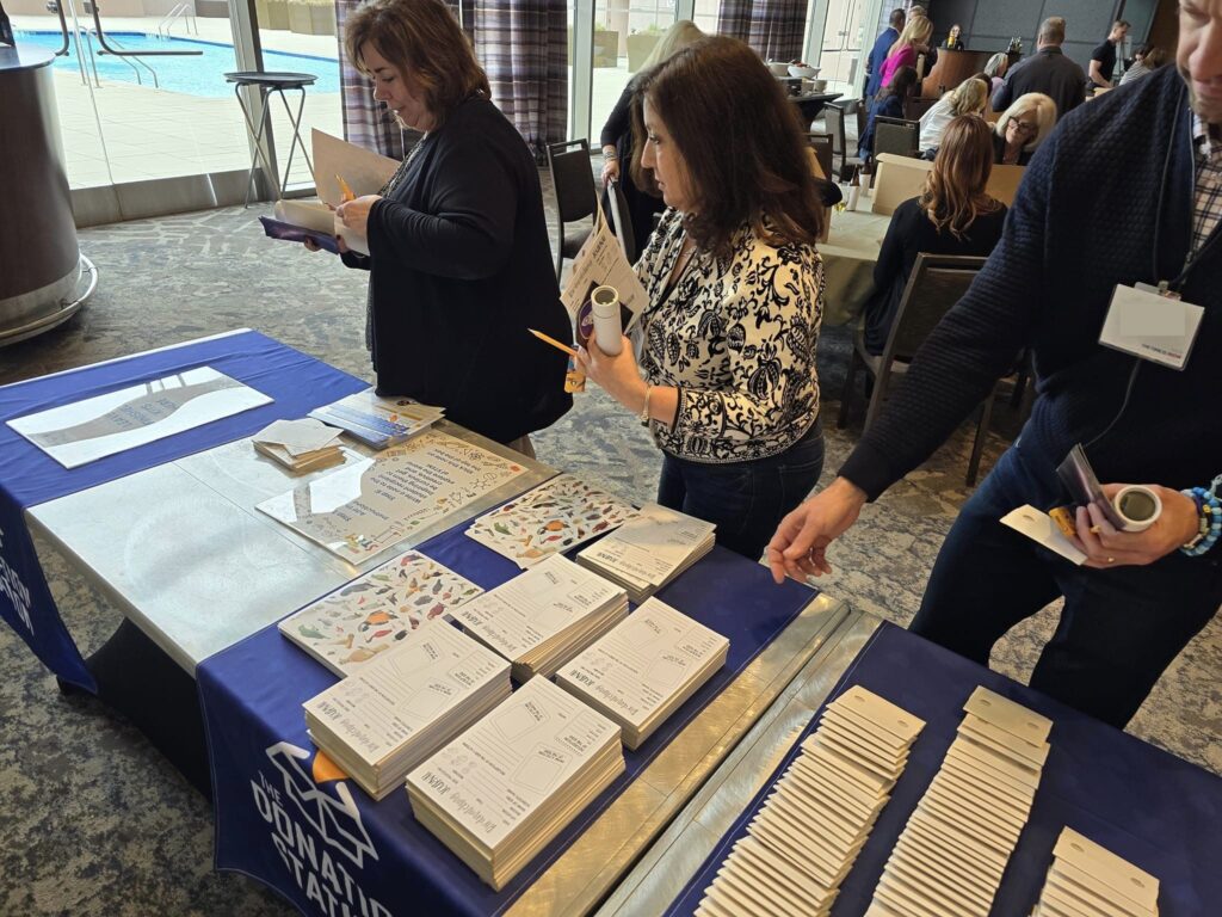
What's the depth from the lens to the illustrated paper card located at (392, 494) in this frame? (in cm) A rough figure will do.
approx. 150 centimetres
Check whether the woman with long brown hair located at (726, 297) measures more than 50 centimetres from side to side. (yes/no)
no
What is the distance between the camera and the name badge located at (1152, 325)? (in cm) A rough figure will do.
approx. 107 centimetres
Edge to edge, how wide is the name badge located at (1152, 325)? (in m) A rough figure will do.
approx. 0.10 metres
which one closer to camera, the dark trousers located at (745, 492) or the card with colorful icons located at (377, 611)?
the card with colorful icons
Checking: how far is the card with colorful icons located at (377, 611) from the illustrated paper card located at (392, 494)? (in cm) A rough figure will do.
approx. 30 centimetres
